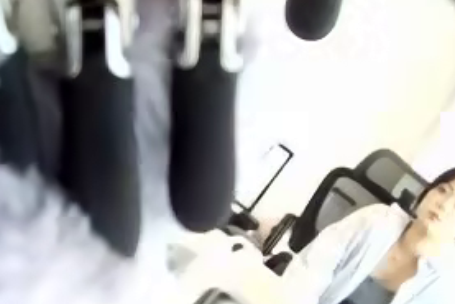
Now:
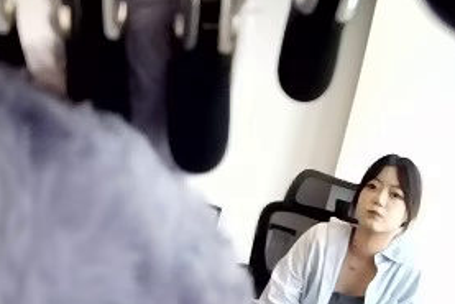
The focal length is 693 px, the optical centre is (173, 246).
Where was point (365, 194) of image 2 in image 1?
[433, 195]
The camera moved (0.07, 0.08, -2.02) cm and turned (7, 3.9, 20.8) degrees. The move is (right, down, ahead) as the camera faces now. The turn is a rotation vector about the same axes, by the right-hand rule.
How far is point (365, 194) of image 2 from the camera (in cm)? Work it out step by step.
Same point in image 1: (433, 195)
Lens distortion: too large to triangulate
Depth ≈ 163.4 cm
